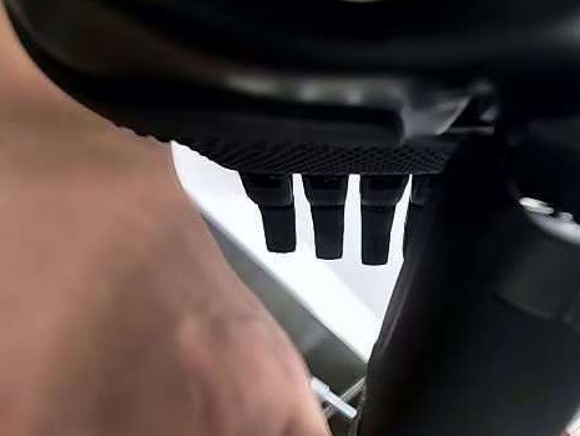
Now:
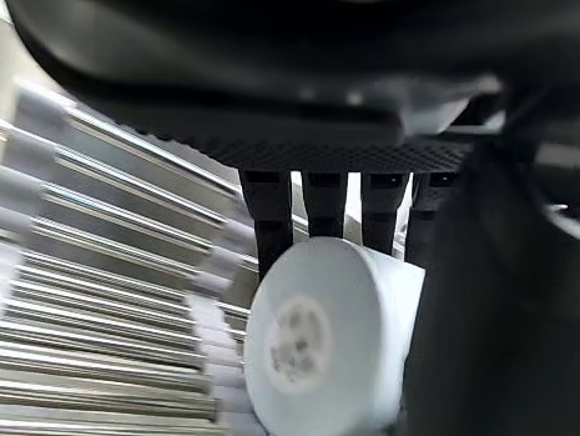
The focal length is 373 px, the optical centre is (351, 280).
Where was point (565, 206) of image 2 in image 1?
on the gripper
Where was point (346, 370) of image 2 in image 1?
out of view
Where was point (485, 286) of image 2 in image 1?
on the gripper
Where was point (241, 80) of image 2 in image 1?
on the gripper
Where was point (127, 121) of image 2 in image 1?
on the gripper
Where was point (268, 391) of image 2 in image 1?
out of view
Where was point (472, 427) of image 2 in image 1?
on the gripper
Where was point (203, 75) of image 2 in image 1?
on the gripper
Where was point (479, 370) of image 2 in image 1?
on the gripper
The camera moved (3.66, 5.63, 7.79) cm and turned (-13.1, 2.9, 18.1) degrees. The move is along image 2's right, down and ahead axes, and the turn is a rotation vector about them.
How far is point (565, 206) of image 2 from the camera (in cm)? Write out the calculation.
Match in image 1: it moves with the camera, so can't triangulate
Depth ≈ 4.7 cm
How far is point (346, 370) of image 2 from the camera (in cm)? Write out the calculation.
Match in image 1: out of view, so can't triangulate
Depth ≈ 9.2 cm
